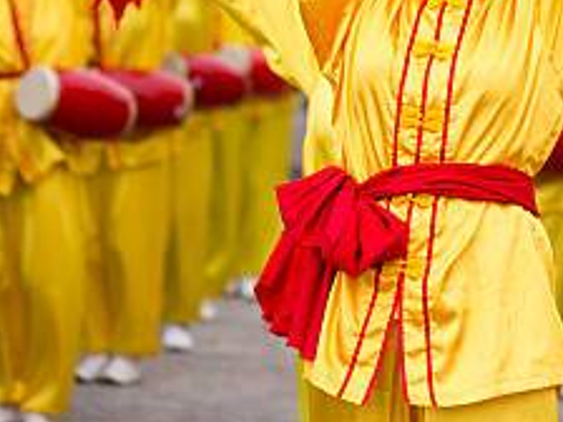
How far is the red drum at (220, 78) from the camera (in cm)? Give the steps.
Edge pixels: (186, 76), (248, 77)
Actual size ≈ 32.6 cm
Size in the image = sqrt((248 - 186)^2 + (77 - 76)^2) = 62 px
Focal length ≈ 2200 px
Depth = focal length * actual size / size in the image = 2200 * 32.6 / 62 = 1156.8 cm
